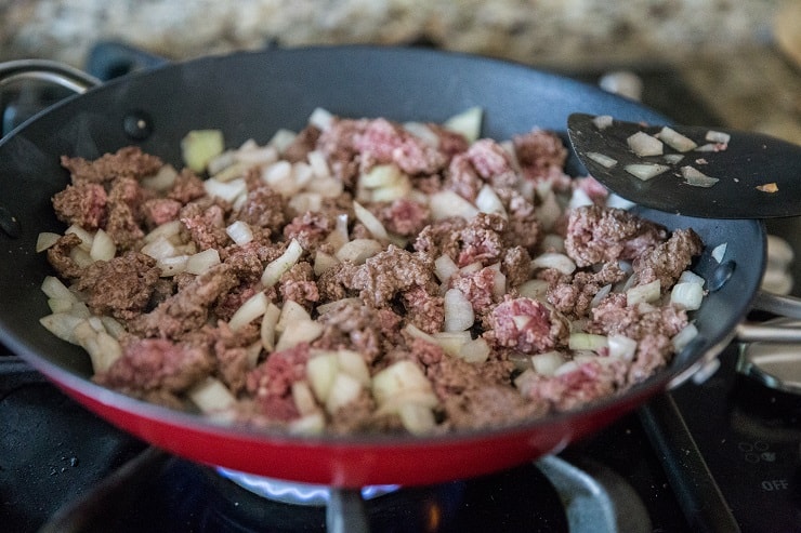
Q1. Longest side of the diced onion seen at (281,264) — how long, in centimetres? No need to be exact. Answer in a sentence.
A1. Along its longest axis, the diced onion seen at (281,264) measures 2 cm.

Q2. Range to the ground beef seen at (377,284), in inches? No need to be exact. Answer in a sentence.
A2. The ground beef seen at (377,284) sits 18 in from the camera.

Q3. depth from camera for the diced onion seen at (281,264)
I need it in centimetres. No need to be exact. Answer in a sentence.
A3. The camera sees the diced onion seen at (281,264) at a depth of 46 cm.

